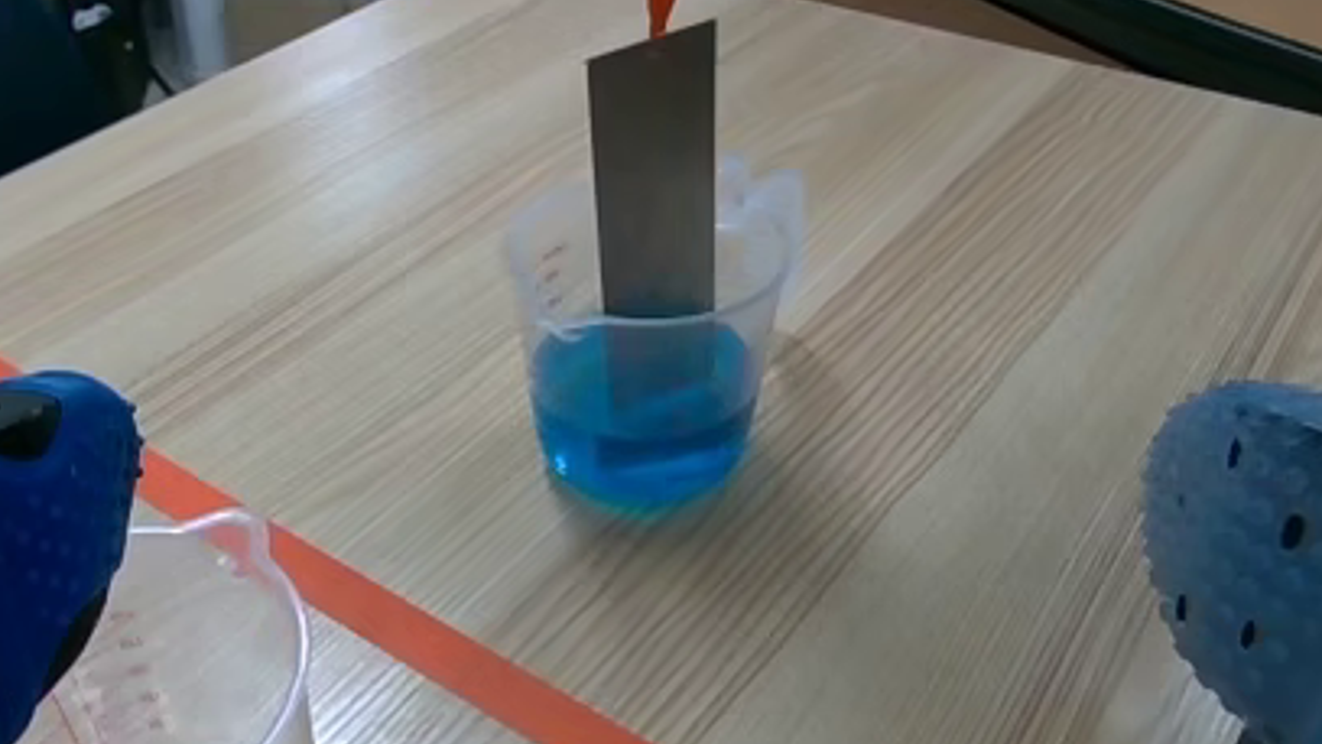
- Measure the width of the blue solution from the image. Answer in centimeters. Just the number.
= 7.1
- camera to the blue solution distance pls
Answer in centimeters. Just the number.
= 40.6
